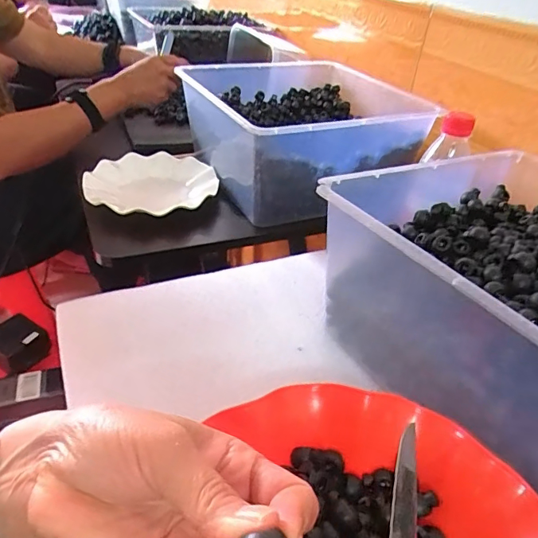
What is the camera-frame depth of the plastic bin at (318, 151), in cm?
70.5
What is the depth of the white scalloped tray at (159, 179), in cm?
65.9
